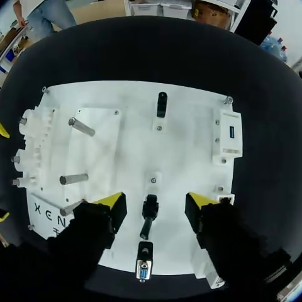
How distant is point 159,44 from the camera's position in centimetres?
16.3

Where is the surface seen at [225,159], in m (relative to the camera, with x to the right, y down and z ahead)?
(0.079, 0.010, 0.127)

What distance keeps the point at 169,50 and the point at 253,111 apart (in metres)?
0.155

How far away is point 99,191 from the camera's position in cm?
13.0

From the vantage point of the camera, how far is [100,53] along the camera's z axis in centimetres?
16.6

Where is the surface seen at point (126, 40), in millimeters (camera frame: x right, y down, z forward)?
(-48, -189, 168)

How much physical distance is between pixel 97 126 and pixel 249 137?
0.616 ft

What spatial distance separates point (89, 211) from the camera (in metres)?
0.065

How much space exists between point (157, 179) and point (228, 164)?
3.11 inches

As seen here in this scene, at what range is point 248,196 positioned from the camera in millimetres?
129

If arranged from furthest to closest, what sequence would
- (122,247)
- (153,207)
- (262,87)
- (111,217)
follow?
1. (262,87)
2. (122,247)
3. (153,207)
4. (111,217)

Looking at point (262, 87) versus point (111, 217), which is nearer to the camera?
point (111, 217)

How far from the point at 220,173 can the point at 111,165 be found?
0.379 feet

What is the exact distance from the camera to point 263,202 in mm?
127

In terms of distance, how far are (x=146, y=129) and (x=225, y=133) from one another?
0.079 m

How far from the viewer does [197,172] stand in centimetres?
12.9

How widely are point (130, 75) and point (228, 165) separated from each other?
0.544 feet

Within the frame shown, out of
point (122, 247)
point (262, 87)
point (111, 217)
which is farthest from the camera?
point (262, 87)

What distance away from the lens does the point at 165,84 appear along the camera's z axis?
145mm

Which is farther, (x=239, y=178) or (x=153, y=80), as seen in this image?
(x=153, y=80)

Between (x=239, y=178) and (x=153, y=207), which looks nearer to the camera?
(x=153, y=207)

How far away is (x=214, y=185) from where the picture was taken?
126mm

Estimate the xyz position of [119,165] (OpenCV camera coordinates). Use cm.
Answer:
(-3.2, 1.5, 13.4)
